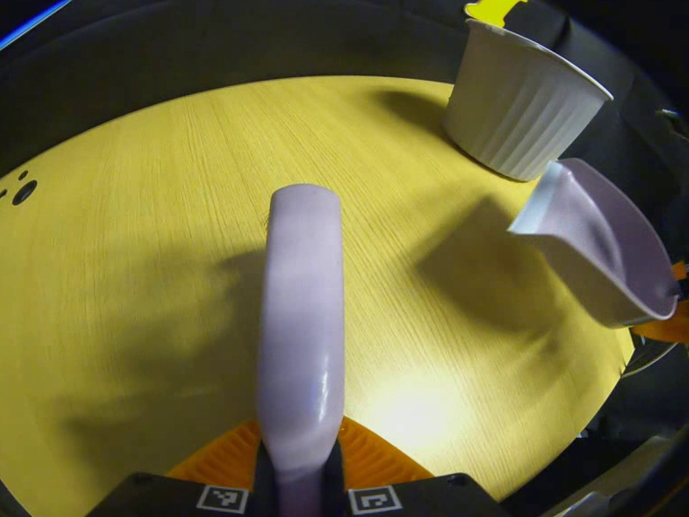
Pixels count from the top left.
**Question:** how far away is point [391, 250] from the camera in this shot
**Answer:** roughly 0.215 metres

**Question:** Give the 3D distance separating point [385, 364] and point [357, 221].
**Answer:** roughly 0.122 metres

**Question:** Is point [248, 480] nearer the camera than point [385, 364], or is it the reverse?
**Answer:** point [248, 480]

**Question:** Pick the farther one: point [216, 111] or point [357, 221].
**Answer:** point [216, 111]

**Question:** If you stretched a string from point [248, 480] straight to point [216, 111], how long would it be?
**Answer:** roughly 0.361 metres

